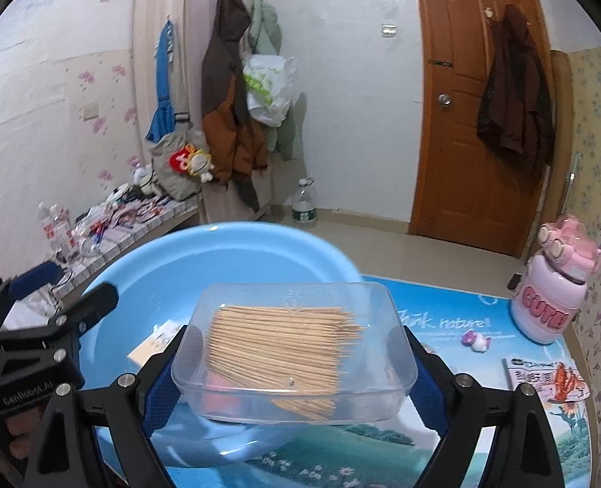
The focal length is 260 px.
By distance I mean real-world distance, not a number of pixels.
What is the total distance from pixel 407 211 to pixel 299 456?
5.226 ft

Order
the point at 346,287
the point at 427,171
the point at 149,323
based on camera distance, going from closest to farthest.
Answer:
the point at 346,287 → the point at 149,323 → the point at 427,171

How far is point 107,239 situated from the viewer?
0.75 m

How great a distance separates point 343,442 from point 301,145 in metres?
1.61

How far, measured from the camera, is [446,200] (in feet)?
4.47

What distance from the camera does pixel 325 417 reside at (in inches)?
3.06

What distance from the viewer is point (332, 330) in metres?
0.10

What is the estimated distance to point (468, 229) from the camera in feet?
4.51

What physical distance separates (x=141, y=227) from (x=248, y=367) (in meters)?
0.94

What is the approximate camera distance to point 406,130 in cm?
128.1

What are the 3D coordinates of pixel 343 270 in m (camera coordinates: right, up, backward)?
(0.036, -0.021, -0.206)

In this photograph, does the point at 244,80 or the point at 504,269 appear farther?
the point at 504,269

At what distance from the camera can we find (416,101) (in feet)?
3.84

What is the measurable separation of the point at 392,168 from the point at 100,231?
1560 mm

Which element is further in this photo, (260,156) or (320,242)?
(260,156)

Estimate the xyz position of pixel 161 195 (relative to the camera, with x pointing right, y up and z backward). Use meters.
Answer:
(-0.644, 0.235, -1.041)

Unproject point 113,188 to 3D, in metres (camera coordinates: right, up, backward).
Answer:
(-0.950, 0.297, -1.012)

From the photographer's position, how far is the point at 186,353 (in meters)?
0.09

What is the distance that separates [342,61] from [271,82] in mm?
568

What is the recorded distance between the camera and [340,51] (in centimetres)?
116.2

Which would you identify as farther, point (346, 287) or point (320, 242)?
point (320, 242)

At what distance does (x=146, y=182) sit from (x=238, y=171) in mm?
452

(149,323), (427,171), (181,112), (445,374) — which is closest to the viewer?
(445,374)
